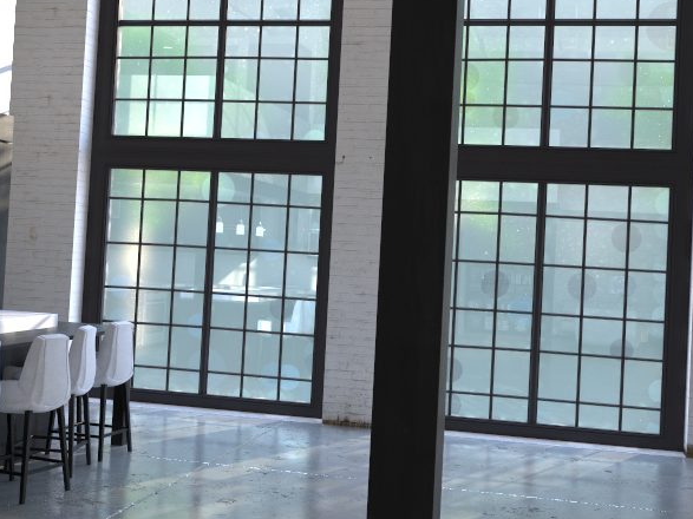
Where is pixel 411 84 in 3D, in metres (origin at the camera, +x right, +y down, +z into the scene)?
(0.16, -0.42, 2.52)

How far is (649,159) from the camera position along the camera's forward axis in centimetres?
889

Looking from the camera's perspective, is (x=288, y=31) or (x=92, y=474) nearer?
(x=92, y=474)

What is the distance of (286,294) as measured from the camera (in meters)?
9.62

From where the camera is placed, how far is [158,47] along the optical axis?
32.5 ft

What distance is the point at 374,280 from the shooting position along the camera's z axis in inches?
359

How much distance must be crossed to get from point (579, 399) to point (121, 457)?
3965mm

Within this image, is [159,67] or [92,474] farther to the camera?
[159,67]

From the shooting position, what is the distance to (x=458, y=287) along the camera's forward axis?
929cm

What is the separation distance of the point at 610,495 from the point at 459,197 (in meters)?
3.19

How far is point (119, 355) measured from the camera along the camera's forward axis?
7.24 m

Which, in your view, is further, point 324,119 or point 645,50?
point 324,119

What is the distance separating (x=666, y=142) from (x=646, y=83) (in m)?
0.53

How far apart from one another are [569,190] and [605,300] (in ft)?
3.23

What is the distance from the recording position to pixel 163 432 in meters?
8.36

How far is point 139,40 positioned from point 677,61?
4.92m

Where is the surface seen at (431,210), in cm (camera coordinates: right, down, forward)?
(20, -12, 251)

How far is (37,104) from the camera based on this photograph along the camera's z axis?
9816mm

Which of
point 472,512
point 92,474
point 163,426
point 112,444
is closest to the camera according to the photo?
point 472,512

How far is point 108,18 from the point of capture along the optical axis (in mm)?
9953

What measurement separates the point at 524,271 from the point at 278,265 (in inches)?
87.9

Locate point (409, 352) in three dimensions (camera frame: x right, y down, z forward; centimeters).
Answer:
(15, 22, 252)

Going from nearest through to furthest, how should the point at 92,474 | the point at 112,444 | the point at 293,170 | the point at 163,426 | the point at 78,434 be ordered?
the point at 92,474 → the point at 78,434 → the point at 112,444 → the point at 163,426 → the point at 293,170
